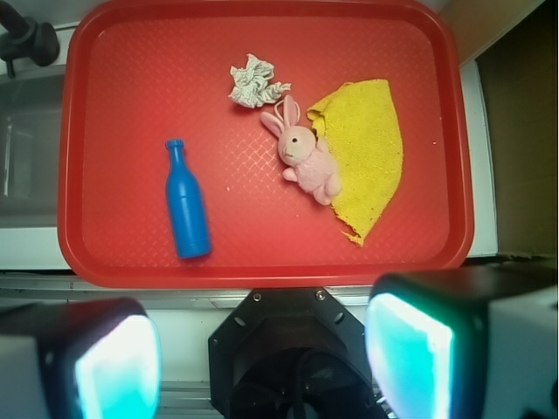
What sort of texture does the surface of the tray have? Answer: a fine raised crosshatch pattern
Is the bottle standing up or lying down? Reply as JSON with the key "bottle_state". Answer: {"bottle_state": "lying down"}
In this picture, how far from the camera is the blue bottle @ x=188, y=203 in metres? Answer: 0.258 metres
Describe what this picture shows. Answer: A red tray seen from above holds a blue bottle, a crumpled piece of paper, a pink rabbit figure and a yellow cloth, with parts of a gripper at the bottom of the view.
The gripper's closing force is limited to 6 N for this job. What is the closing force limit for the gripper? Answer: The closing force limit is 6 N.
